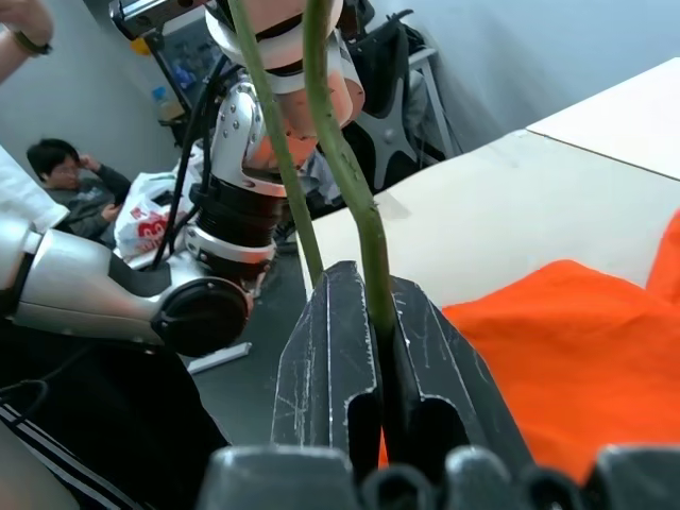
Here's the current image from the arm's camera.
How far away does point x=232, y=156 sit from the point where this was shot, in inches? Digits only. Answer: 10.5
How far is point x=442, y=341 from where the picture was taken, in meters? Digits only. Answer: 0.068
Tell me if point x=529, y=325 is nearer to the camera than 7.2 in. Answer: no
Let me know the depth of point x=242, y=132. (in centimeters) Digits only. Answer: 25.9
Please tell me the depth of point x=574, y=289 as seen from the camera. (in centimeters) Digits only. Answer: 28.8
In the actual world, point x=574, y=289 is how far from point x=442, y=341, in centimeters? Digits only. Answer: 26.6
